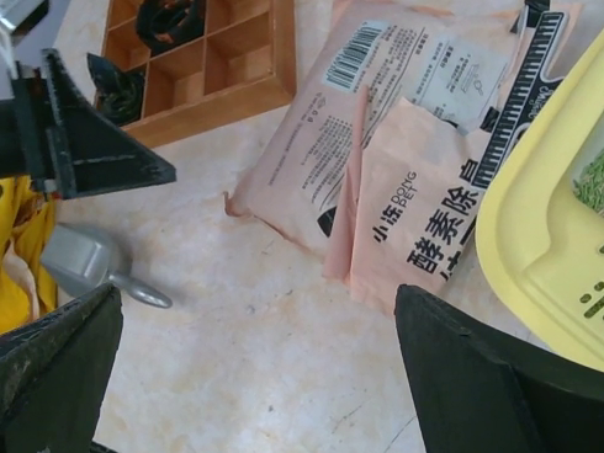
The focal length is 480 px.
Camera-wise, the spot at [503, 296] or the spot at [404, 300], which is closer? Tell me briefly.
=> I'd say the spot at [404, 300].
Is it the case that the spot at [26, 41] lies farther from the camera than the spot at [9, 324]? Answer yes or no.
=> Yes.
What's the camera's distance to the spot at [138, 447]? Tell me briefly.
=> Roughly 18.0 inches.
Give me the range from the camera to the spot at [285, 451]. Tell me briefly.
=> 15.5 inches, roughly.
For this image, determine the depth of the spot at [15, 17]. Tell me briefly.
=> The spot at [15, 17] sits about 12.3 inches away.
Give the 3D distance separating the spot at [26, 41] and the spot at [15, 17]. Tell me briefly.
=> About 24.6 inches.
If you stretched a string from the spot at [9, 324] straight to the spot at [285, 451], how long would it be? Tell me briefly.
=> It comes to 14.4 inches.
